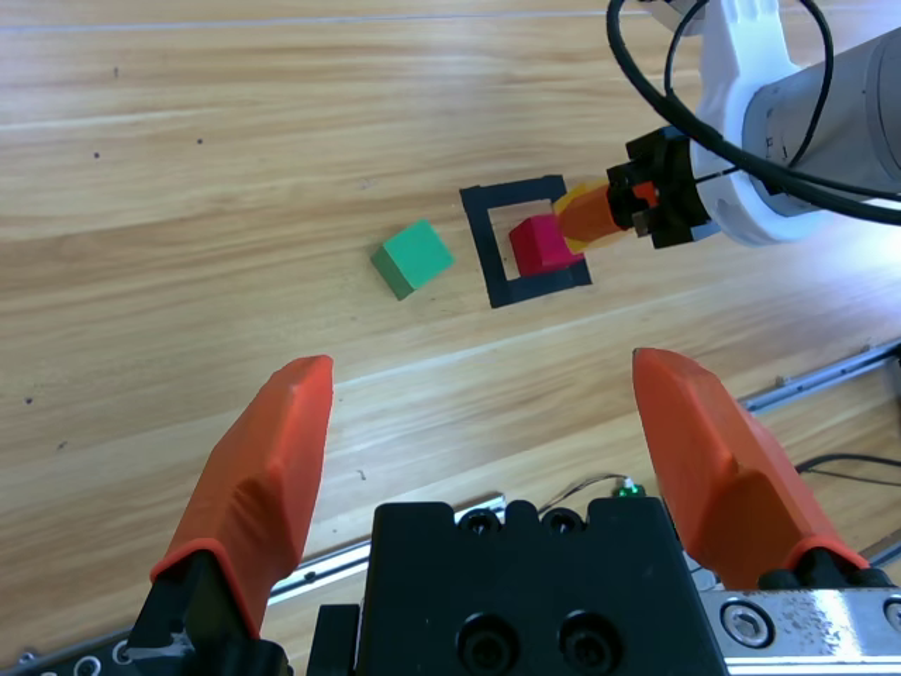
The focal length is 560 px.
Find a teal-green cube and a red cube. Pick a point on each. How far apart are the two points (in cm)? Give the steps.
Teal-green cube: pixel (413, 258), depth ~ 39.6 cm
Red cube: pixel (538, 244), depth ~ 43.2 cm
Offset across the image ~ 9.7 cm
Depth offset = 43.2 - 39.6 = 3.6 cm
Distance = sqrt(offset across the image**2 + depth offset**2) = sqrt(9.7**2 + 3.6**2) = 10.3 cm
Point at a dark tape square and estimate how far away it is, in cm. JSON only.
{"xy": [487, 247], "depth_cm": 46.2}
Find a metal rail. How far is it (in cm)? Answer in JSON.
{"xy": [831, 378], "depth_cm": 56.9}
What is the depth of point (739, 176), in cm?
25.8
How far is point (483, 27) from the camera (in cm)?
48.8
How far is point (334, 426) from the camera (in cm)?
40.2
